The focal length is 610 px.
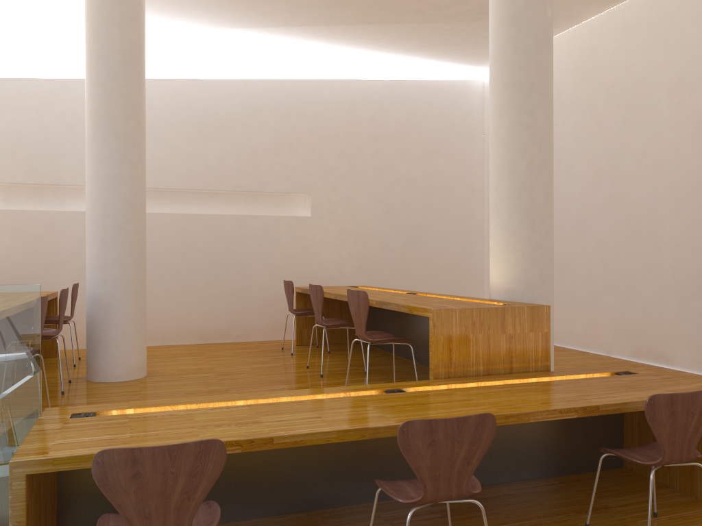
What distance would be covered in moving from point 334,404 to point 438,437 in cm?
71

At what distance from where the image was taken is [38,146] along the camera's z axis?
19.6 ft

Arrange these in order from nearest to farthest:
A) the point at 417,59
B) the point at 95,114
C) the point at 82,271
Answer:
1. the point at 95,114
2. the point at 82,271
3. the point at 417,59

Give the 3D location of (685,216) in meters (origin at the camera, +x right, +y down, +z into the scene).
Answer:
(2.62, -0.36, 4.76)

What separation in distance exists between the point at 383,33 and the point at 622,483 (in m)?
4.72

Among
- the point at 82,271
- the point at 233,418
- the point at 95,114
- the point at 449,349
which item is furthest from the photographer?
the point at 82,271

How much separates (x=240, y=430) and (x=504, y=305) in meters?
1.93

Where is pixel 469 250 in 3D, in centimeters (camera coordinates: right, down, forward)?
(146, -16, 751)

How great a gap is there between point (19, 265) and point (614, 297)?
5622 mm

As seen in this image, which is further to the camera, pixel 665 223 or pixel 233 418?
pixel 665 223

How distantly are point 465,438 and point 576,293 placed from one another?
13.8 ft

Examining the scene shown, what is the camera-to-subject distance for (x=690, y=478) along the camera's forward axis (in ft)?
10.5

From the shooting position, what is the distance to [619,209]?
5.42 meters

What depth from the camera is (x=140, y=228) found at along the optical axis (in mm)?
4547

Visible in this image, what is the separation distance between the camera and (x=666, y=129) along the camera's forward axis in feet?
16.2

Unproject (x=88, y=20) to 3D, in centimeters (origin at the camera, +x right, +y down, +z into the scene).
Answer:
(-192, -177, 444)

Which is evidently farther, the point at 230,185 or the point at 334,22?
the point at 230,185

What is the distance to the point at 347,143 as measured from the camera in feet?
22.9

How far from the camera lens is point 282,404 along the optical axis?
272 centimetres

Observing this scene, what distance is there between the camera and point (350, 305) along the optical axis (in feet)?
12.9

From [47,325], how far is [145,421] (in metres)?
3.64

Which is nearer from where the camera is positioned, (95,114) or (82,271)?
(95,114)

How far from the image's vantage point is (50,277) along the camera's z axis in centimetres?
600
